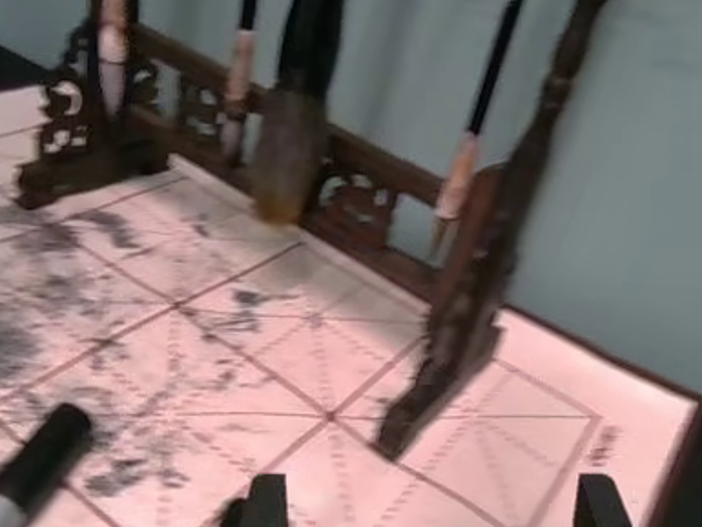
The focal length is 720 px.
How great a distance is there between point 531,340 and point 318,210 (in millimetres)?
148

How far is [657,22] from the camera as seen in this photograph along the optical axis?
343 mm

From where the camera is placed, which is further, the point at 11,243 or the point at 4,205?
the point at 4,205

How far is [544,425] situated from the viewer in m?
0.350

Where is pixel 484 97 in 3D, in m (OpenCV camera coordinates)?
(0.051, -0.063, 0.272)

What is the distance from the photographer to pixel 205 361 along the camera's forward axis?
1.120 ft

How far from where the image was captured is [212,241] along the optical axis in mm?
426

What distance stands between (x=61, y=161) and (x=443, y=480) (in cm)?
27.7

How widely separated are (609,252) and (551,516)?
6.24 inches

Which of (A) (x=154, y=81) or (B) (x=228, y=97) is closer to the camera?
(B) (x=228, y=97)

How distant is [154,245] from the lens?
16.14 inches

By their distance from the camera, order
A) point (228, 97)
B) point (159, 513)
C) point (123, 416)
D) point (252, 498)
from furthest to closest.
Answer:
1. point (228, 97)
2. point (123, 416)
3. point (159, 513)
4. point (252, 498)

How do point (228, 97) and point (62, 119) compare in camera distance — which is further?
point (62, 119)

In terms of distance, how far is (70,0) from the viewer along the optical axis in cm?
54.8

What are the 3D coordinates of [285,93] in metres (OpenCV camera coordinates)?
(-0.027, -0.072, 0.307)

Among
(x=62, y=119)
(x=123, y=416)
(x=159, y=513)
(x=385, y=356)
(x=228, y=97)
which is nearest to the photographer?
(x=159, y=513)

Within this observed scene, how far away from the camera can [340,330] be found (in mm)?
381

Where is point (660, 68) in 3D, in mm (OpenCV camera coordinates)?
(155, -98, 349)

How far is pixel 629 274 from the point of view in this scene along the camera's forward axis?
392mm

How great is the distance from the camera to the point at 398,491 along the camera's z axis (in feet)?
0.985

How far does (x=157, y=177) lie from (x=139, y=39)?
108 millimetres

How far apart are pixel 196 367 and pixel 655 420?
0.237m

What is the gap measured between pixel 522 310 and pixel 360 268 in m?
0.101
